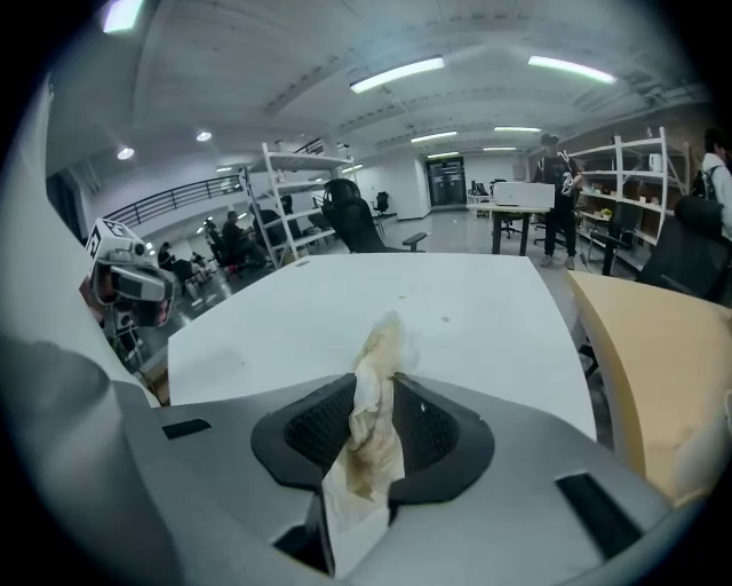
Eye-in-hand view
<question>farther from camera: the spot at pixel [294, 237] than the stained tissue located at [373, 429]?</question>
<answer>yes</answer>
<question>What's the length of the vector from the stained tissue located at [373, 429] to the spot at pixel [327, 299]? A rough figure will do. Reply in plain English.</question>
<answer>Approximately 27 centimeters.</answer>
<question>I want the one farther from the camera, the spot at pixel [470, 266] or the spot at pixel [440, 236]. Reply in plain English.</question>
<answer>Looks like the spot at pixel [440, 236].</answer>
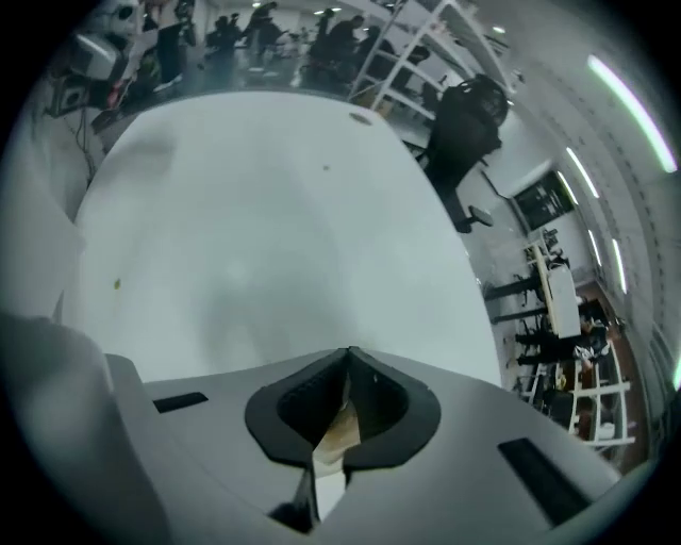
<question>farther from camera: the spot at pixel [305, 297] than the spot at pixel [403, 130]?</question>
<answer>no</answer>
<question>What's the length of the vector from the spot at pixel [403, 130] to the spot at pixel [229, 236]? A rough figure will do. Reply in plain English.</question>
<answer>Approximately 294 centimeters.</answer>
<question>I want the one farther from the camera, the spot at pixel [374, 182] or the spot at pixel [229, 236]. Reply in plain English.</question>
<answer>Looks like the spot at pixel [374, 182].</answer>
